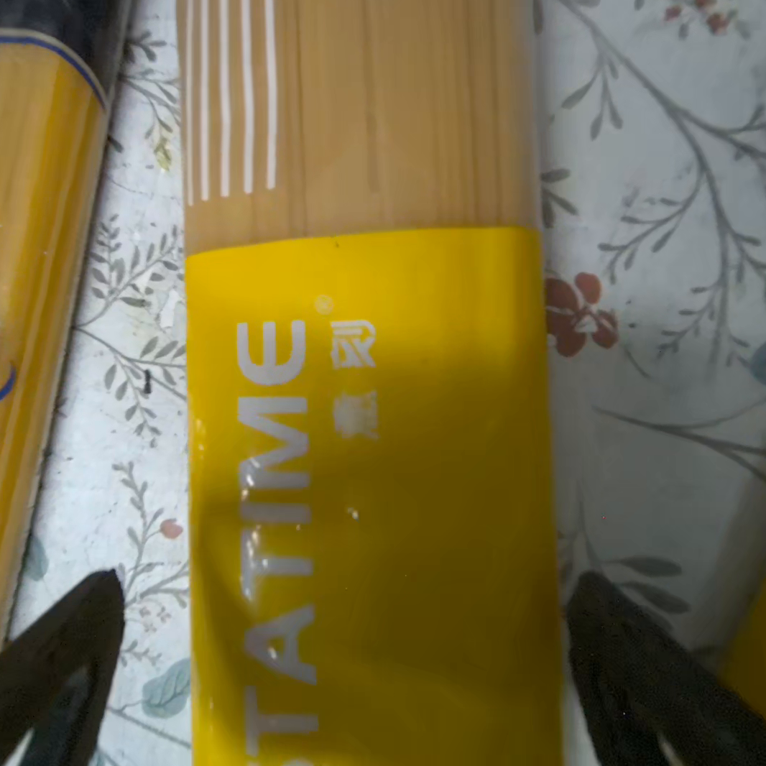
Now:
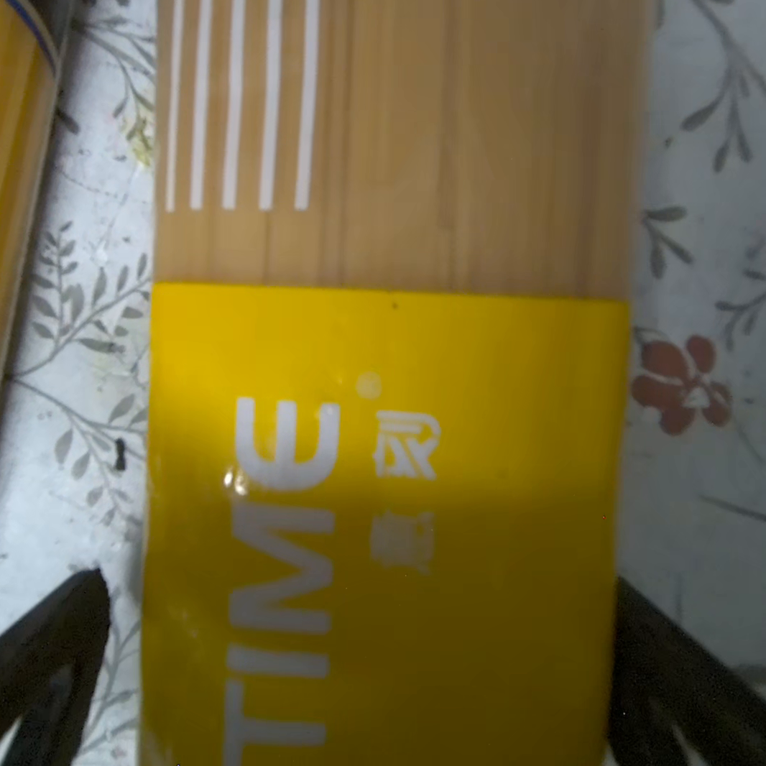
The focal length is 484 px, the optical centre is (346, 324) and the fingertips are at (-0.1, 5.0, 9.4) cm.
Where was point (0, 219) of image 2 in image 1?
[69, 211]
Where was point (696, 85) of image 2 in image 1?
[572, 72]
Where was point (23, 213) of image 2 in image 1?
[84, 208]
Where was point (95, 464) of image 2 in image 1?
[130, 389]
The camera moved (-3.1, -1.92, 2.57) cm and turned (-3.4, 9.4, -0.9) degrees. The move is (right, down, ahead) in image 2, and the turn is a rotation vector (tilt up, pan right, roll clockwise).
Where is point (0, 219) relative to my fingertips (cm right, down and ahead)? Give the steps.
Match in image 1: (69, 211)
Lens distortion: small
Without the rotation = (69, 211) rotated by (3.4, -9.4, 0.9) degrees = (-52, 159)
Disparity in y = 159 - 219 = -60 px
Pixels from centre = 159 - 324 = -165 px
Depth = (focal length * move down - pixels from centre * move ahead) / disparity = (484 * (-1.92) - (-165) * 2.57) / (-60) = (-929.28 - (-424.05)) / (-60) = -505.23 / (-60) = 8.4 cm
Right of the camera = (x - centre x) * depth / focal length = (0 - 346) * 8.4 / 484 = -6.0 cm
Down from the camera = (y - centre y) * depth / focal length = (219 - 324) * 8.4 / 484 = -1.8 cm
From the fingertips = (right, down, depth) - fingertips = (-6.0, -1.8, 8.4) - (-0.1, 5.0, 9.4) = (-5.9, -6.8, -1.0) cm
Between the fingers? no
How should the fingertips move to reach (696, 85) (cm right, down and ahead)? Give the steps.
Match in image 1: (572, 72)
Lens distortion: small
Without the rotation = (572, 72) rotated by (3.4, -9.4, 0.9) degrees = (491, 54)
Disparity in x = 491 - 696 = -205 px
Pixels from centre = 491 - 346 = 145 px
Depth = (focal length * move right - pixels from centre * move ahead) / disparity = (484 * (-3.1) - 145 * 2.57) / (-205) = (-1500.4 - 372.65) / (-205) = -1873.05 / (-205) = 9.1 cm
Right of the camera ≈ 6.7 cm
Down from the camera ≈ -4.2 cm
From the fingertips = (right, down, depth) - fingertips = (6.7, -4.2, 9.1) - (-0.1, 5.0, 9.4) = (6.8, -9.2, -0.3) cm
Between the fingers? no
